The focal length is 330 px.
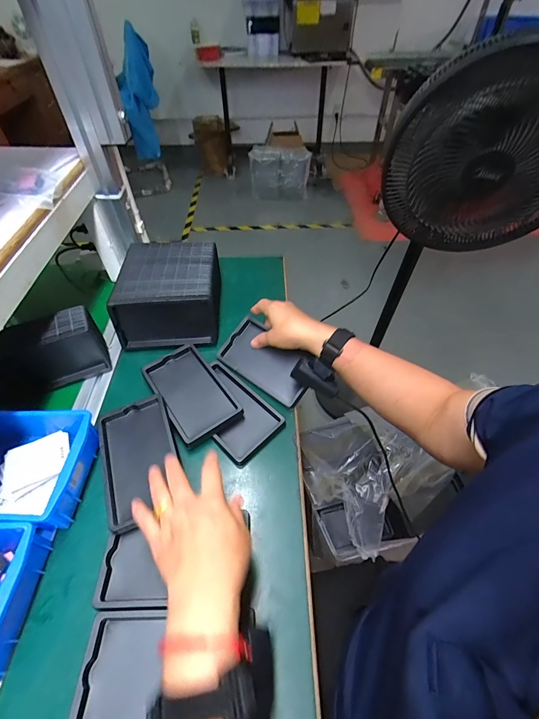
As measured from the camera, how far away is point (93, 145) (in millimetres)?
520

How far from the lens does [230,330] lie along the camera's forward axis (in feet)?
2.029

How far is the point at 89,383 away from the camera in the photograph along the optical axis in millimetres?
536

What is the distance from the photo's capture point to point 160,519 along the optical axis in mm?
315

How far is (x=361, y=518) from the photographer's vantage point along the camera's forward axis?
722 millimetres

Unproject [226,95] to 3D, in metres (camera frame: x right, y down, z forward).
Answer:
(-0.298, -1.824, 2.306)

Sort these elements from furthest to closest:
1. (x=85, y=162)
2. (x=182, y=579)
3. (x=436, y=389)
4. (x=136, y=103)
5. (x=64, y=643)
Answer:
(x=136, y=103), (x=85, y=162), (x=436, y=389), (x=64, y=643), (x=182, y=579)

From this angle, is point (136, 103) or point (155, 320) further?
point (136, 103)

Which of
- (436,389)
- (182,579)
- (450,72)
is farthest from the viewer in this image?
(450,72)

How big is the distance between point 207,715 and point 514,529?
0.229 metres

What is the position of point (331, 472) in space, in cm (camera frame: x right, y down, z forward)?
(14.1, 25.5, 75.6)

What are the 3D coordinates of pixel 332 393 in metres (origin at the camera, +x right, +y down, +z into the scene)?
(0.092, 0.050, 0.485)

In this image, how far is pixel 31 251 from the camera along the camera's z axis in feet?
1.366

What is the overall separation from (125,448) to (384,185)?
64.1 cm

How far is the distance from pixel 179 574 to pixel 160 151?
2.591 m

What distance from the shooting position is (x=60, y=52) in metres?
0.440

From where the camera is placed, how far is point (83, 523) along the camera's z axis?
16.05 inches

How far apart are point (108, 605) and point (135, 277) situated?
448mm

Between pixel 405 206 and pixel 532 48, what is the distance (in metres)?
0.264

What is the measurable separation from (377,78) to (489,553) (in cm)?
254.5

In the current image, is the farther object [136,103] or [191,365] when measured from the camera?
[136,103]

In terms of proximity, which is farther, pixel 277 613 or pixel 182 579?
pixel 277 613

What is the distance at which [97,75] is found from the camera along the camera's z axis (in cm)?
46.0
